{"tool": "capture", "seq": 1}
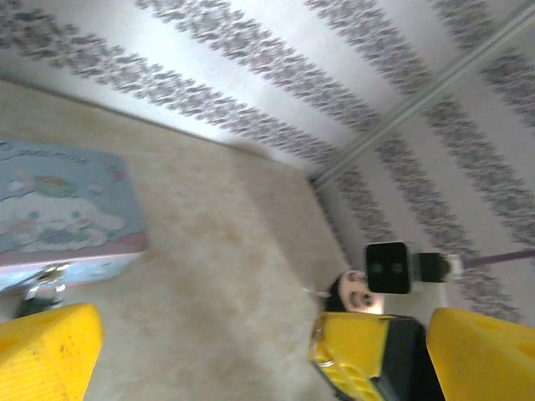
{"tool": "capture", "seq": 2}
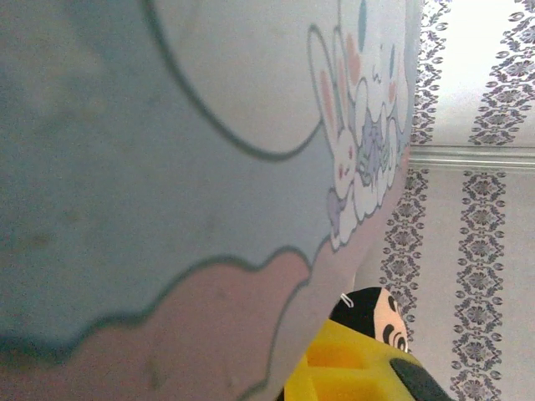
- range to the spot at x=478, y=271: 58.5 cm
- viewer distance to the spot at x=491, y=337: 54.5 cm
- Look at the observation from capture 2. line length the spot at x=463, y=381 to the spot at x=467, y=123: 44.0 cm
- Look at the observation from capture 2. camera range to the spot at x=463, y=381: 53.8 cm
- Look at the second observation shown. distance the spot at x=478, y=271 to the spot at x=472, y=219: 9.9 cm
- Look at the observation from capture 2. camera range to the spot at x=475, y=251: 59.8 cm
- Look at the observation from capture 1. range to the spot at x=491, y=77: 67.6 cm
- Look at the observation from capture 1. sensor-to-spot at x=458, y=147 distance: 70.5 cm
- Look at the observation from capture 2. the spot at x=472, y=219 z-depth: 61.9 cm
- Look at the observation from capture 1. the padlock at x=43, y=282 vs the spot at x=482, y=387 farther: the padlock at x=43, y=282
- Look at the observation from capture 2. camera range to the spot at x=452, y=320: 57.4 cm
